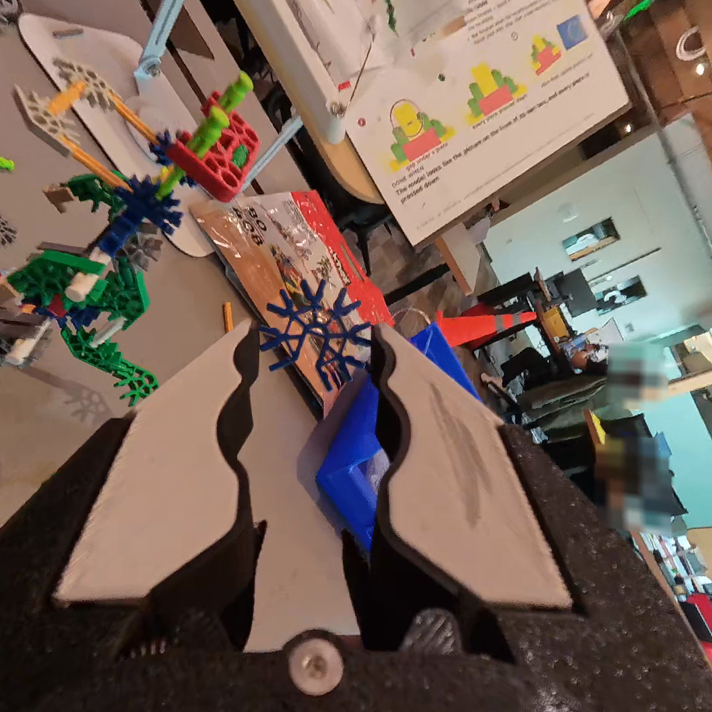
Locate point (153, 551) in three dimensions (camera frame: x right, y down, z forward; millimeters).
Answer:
(-31, 29, 64)

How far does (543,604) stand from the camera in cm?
6.3

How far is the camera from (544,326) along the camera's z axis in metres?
4.250

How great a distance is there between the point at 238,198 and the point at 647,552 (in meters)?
2.258

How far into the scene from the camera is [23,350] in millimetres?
181

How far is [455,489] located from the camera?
79 mm

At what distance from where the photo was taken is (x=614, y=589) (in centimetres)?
6.6

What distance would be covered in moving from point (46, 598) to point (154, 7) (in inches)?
27.46

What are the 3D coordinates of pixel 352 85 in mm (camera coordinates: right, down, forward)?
(-5, -206, 362)

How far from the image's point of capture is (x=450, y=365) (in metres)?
0.636

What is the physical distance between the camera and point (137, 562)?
0.062 meters

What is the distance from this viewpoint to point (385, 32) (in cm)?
37.6

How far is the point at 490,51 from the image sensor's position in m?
0.416

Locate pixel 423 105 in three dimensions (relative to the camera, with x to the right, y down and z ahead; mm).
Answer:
(53, -204, 391)
